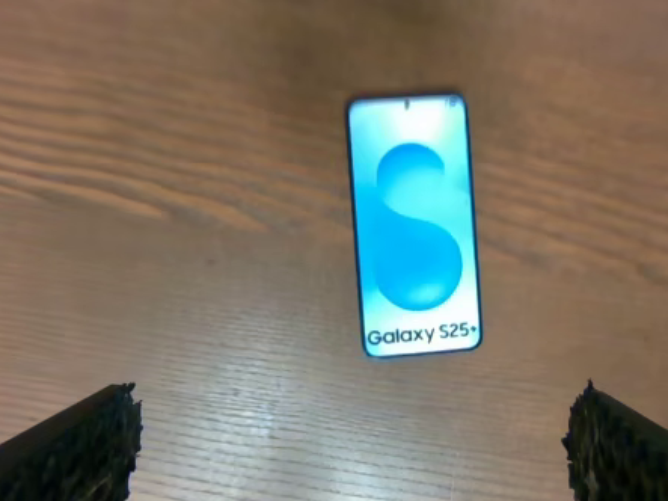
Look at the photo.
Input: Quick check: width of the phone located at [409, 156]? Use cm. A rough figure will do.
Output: I'd say 7 cm.
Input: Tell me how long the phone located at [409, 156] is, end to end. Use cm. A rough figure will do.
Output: Estimated 16 cm.
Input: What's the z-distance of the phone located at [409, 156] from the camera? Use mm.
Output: About 301 mm.
